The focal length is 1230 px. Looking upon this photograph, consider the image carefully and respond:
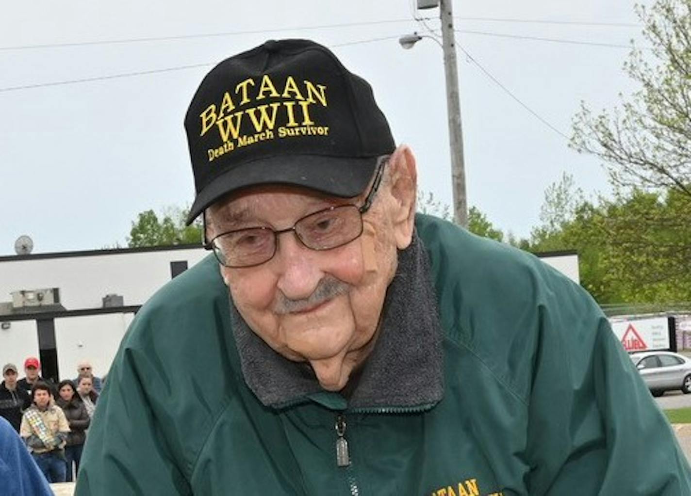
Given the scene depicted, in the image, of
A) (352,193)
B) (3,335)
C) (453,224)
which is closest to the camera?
(352,193)

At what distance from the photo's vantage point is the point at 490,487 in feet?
7.18

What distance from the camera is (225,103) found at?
2072mm

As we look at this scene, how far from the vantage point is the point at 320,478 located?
2195mm

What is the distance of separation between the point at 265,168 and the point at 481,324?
0.53 metres

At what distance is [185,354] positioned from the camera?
2301 mm

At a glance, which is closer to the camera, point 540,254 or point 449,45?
point 449,45

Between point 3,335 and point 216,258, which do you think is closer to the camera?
point 216,258

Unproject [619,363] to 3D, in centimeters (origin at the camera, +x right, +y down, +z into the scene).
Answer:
(50, 21, 222)

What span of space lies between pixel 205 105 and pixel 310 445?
64 cm

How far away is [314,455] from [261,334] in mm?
245

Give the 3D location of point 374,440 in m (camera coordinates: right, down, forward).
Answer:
(0.05, 0.35, 2.21)

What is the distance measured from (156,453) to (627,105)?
77.4 feet

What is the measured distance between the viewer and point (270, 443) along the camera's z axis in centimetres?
227

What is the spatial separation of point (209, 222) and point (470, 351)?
1.75ft

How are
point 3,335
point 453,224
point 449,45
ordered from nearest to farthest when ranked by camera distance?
point 453,224 < point 449,45 < point 3,335

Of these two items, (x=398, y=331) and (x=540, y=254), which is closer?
(x=398, y=331)

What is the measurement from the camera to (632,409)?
2.18m

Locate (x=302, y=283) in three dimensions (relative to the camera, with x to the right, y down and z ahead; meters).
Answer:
(-0.07, 0.06, 2.07)

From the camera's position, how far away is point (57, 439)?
520 inches

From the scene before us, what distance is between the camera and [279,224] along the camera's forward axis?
82.3 inches

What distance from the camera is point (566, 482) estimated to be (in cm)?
223

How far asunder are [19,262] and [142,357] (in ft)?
122
